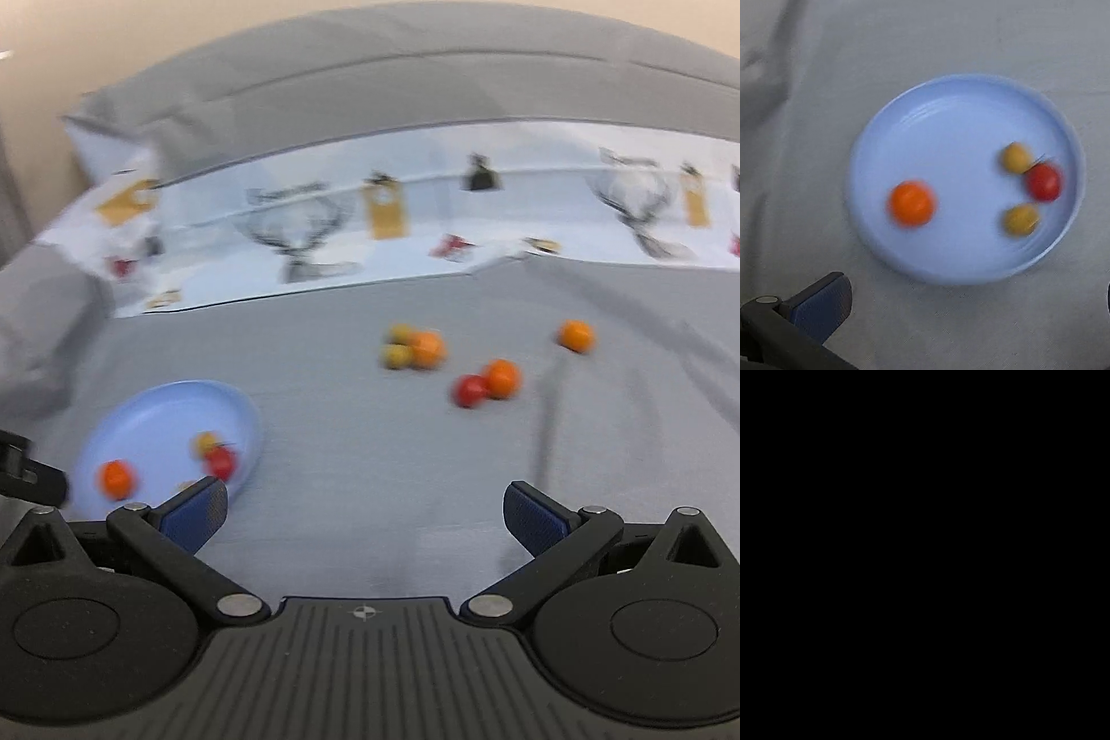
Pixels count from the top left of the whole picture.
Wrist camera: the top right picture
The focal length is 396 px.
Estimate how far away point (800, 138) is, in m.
0.374
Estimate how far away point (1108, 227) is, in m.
0.325
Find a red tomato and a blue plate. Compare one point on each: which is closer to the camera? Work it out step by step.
Red tomato: at (1043, 182), depth ≈ 32.0 cm
Blue plate: at (888, 124), depth ≈ 35.4 cm
Depths: 32.0 < 35.4
Closer: red tomato
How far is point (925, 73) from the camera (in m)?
0.406
